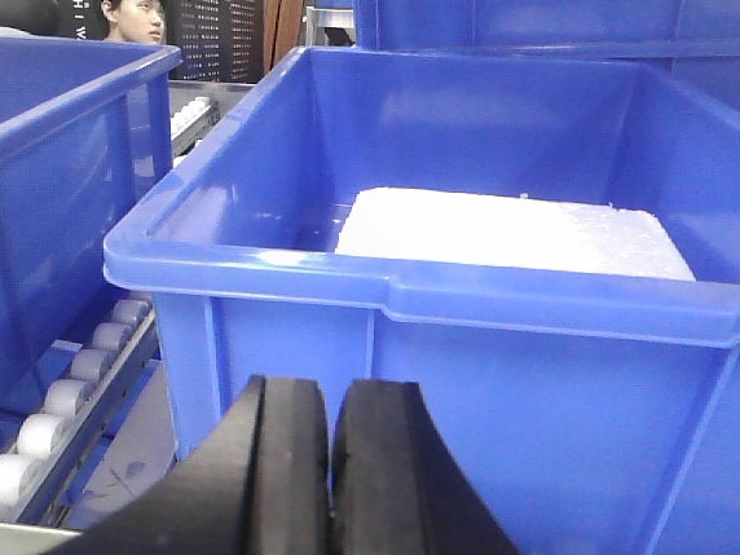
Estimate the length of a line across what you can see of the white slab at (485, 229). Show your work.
Physical size ≈ 24.4 cm
Edges: (345, 219), (674, 244)
Apparent size = √((674 − 345)² + (244 − 219)²) = 330 px
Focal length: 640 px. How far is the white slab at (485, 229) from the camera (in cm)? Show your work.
Depth = focal length × physical size ÷ apparent size = 640 × 24.4 ÷ 330 = 47.3 cm
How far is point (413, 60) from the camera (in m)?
0.64
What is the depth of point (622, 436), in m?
0.28
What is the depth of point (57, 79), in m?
0.64
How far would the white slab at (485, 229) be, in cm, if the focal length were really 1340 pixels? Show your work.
Depth = focal length × physical size ÷ apparent size = 1340 × 24.4 ÷ 330 = 99.1 cm
